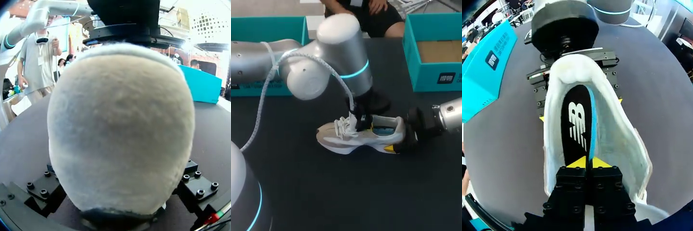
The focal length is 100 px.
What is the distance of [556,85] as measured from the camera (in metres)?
0.096

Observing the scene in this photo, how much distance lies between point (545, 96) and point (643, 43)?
37.2 cm

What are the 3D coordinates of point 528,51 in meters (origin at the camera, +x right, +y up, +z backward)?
(-0.174, 0.217, -0.268)

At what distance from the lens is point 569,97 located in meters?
0.114

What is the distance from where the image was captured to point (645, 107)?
0.575 feet

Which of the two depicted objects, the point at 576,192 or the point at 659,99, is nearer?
the point at 576,192

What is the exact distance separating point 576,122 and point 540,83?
0.267 feet

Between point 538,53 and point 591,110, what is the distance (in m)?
0.274

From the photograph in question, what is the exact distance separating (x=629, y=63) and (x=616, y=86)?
0.448ft

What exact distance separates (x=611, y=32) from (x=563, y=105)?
0.340m

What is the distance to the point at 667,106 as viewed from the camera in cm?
16.9

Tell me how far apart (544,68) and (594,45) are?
7.51 inches

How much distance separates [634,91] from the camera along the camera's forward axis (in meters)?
0.187

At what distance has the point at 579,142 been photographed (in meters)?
0.112

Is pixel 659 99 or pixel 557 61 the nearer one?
pixel 557 61

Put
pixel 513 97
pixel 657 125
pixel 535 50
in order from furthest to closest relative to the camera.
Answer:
pixel 535 50 → pixel 513 97 → pixel 657 125

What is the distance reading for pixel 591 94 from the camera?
0.106 metres

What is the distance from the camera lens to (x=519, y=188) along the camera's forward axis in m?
0.156

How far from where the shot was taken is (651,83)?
189mm

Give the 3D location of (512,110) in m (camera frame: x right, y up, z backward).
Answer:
(-0.155, 0.013, -0.207)

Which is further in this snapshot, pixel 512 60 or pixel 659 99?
pixel 512 60

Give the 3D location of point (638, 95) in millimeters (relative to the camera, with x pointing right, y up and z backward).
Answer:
(128, 43, -184)

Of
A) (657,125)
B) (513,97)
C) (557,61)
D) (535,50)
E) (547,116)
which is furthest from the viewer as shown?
(535,50)
